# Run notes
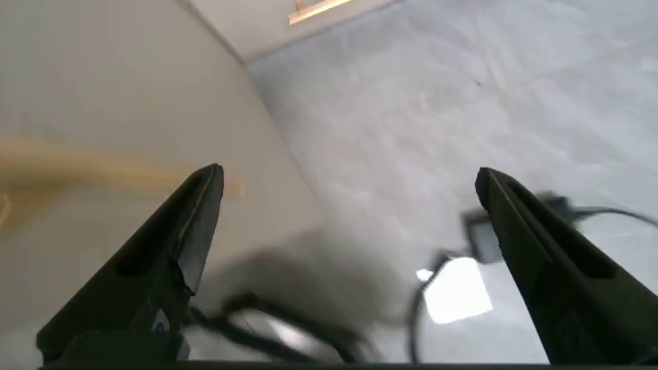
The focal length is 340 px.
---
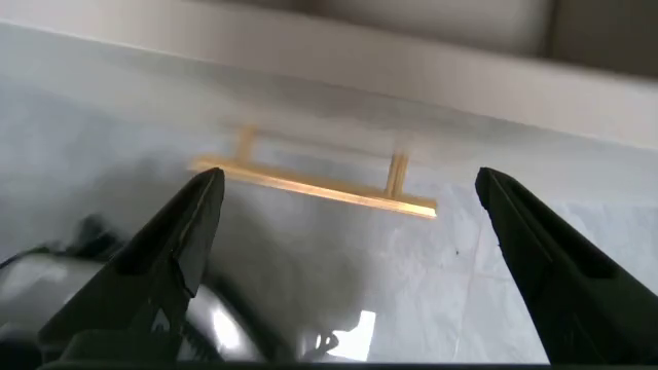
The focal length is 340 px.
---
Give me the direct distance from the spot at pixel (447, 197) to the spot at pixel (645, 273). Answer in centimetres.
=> Approximately 39.5 centimetres.
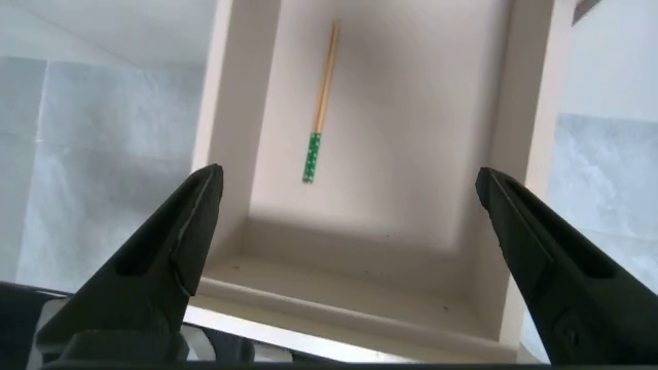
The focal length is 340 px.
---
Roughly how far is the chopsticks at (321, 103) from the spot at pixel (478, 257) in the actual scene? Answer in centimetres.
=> Somewhere around 29.1 centimetres.
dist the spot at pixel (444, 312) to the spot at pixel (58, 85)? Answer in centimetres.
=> Somewhere around 117.3 centimetres.
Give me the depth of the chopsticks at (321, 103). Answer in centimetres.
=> 48.3 centimetres or so.
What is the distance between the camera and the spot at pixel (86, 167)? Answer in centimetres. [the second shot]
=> Roughly 62.7 centimetres from the viewpoint.
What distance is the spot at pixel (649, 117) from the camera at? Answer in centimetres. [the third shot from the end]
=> It's about 70.9 centimetres away.
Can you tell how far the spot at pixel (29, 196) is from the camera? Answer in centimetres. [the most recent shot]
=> It's 98.0 centimetres away.
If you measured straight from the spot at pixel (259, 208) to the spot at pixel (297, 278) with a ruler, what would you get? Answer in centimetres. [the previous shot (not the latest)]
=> That's roughly 14.7 centimetres.
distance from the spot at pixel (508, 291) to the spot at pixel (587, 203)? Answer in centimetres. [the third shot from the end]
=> My estimate is 25.5 centimetres.
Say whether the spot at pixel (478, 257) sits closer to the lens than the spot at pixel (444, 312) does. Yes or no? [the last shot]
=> no
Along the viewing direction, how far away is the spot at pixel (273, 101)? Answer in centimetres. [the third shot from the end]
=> The spot at pixel (273, 101) sits about 80.8 centimetres away.
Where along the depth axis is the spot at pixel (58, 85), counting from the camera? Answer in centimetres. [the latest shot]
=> Approximately 96.7 centimetres.
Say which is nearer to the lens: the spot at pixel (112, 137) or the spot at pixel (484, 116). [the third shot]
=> That would be the spot at pixel (484, 116).
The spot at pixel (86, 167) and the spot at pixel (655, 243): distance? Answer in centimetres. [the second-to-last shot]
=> Around 107.1 centimetres.
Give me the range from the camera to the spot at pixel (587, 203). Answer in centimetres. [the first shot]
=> Maybe 72.0 centimetres.
